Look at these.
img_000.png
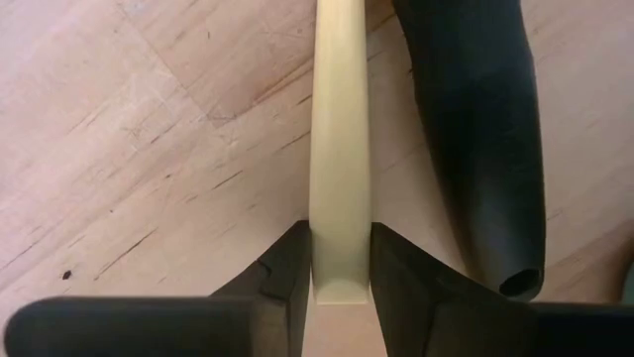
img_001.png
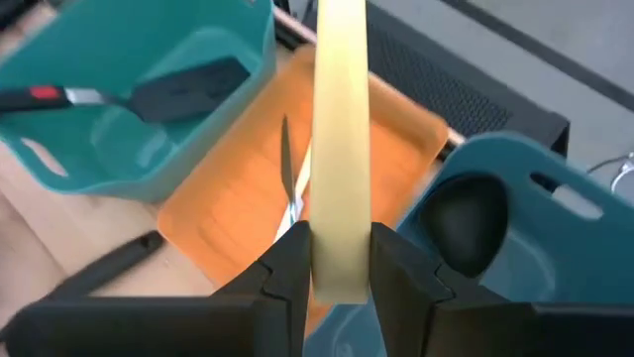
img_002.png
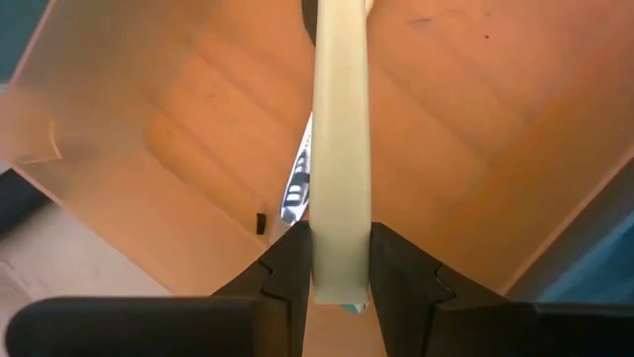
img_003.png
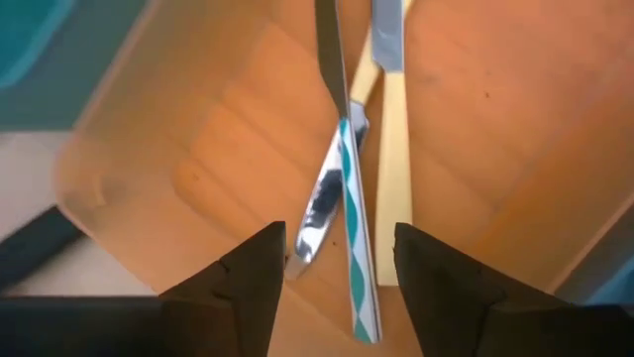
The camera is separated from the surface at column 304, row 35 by 184 mm.
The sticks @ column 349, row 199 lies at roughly 175 mm from the camera.
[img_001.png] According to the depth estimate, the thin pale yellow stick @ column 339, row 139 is 104 mm from the camera.
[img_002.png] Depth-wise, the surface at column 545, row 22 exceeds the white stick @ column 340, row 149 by 47 mm.
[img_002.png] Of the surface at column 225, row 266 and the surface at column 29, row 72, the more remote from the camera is the surface at column 225, row 266.
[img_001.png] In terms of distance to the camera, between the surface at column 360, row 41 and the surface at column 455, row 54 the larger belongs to the surface at column 455, row 54.
